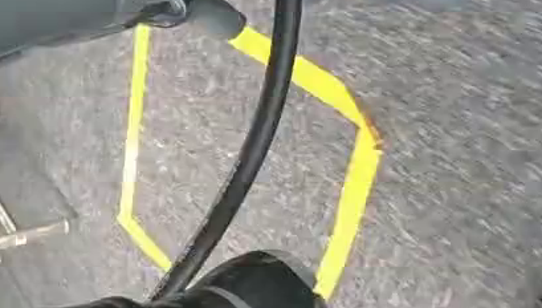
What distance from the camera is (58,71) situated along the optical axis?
1.327m

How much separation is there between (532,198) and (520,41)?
0.602ft

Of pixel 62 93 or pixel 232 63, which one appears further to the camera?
pixel 62 93

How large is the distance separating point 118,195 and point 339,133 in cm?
64.0

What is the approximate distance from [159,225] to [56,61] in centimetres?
45.8

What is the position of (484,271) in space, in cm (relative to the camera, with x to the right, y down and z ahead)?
(27.5, 15.1, 71.3)

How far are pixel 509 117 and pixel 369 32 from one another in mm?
215

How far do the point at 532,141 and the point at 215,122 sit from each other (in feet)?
1.768

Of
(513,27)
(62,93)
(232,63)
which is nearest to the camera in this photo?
(513,27)

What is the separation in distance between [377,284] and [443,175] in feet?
0.705

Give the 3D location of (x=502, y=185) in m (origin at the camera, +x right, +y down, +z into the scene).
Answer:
(0.281, 0.038, 0.668)

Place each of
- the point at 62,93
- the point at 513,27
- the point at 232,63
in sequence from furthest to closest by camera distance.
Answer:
the point at 62,93
the point at 232,63
the point at 513,27

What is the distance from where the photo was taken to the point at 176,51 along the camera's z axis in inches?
40.21

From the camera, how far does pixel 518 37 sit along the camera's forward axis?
61.3cm

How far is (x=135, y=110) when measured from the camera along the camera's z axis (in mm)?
1153

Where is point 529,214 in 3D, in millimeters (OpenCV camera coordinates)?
(307, 72, 654)

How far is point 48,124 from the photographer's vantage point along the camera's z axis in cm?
142.3

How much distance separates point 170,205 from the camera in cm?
114.9

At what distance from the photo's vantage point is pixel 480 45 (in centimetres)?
64.5

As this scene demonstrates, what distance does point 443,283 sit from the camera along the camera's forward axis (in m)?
0.761

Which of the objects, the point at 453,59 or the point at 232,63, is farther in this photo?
the point at 232,63

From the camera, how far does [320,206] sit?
0.880m

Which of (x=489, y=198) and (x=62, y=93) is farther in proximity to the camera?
(x=62, y=93)
